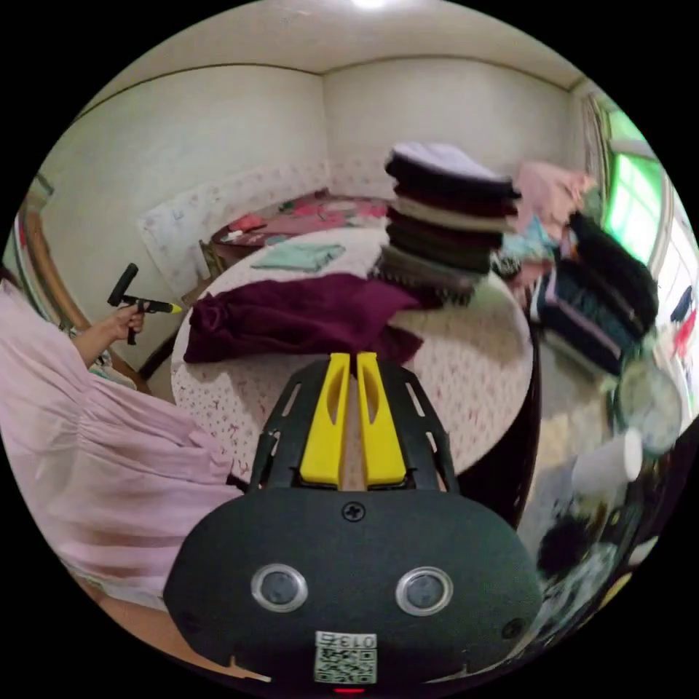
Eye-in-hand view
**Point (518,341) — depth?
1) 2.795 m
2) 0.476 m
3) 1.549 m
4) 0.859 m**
2)

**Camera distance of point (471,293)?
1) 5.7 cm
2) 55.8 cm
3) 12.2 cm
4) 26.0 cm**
2)

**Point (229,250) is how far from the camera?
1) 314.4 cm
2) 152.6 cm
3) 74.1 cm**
2)

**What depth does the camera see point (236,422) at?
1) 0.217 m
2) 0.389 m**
2)

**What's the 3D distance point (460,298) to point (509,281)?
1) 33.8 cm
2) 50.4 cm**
2)

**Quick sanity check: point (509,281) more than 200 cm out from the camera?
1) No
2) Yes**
1)

